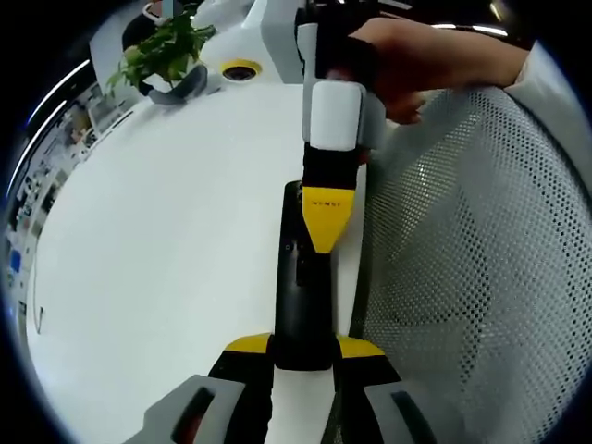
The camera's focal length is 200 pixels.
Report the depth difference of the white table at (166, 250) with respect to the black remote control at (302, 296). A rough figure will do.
approximately 3 centimeters

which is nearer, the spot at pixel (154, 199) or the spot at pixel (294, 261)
the spot at pixel (294, 261)

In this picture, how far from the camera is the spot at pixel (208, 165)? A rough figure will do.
approximately 21 centimeters

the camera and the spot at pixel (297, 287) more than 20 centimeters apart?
no

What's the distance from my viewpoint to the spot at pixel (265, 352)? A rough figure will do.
approximately 8 centimeters

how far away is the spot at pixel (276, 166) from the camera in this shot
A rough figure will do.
approximately 20 centimeters

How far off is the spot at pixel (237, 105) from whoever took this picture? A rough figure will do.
approximately 30 centimeters

